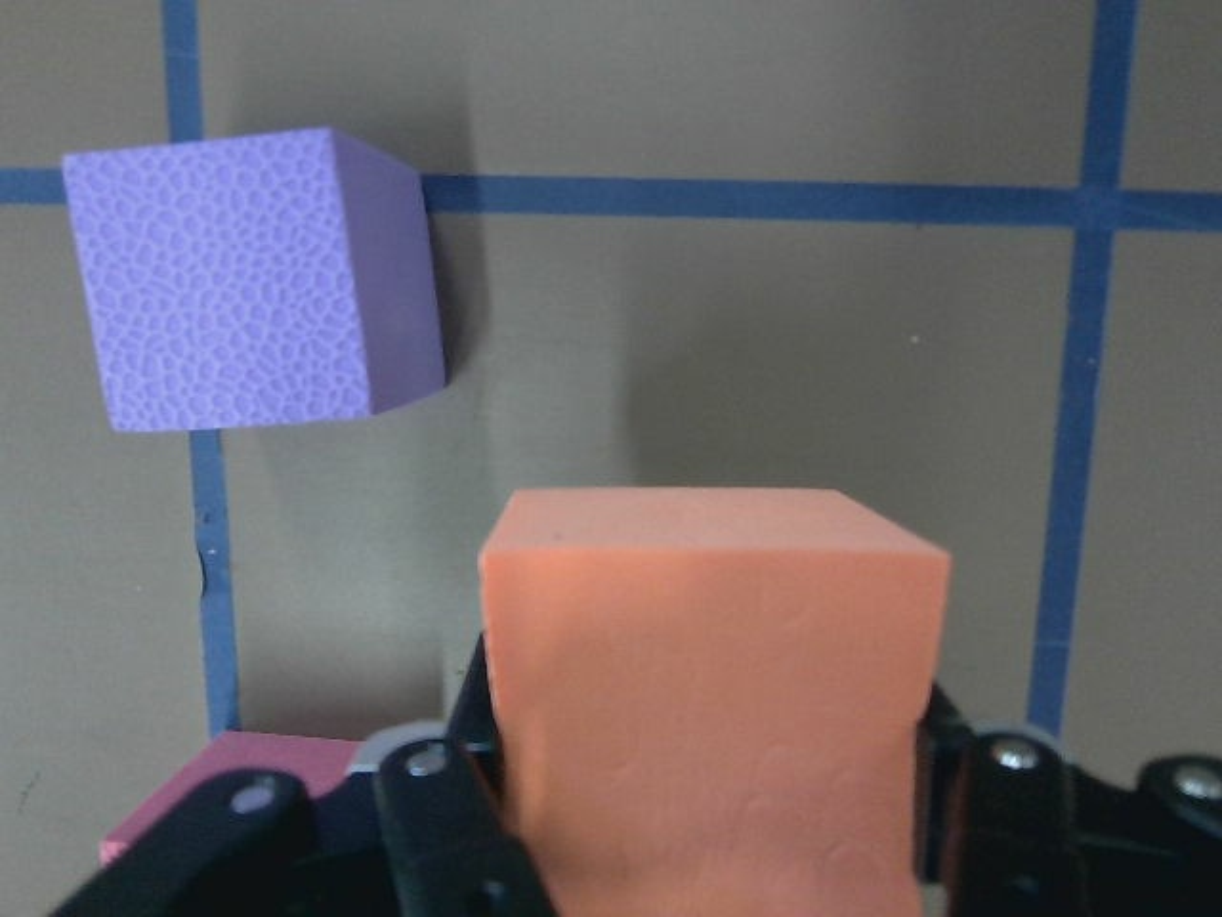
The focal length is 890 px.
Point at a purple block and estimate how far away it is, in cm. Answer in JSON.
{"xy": [256, 268], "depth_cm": 17.4}
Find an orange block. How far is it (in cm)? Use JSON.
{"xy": [715, 658], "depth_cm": 11.7}
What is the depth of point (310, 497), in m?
0.258
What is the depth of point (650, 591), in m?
0.115
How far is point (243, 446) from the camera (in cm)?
25.7
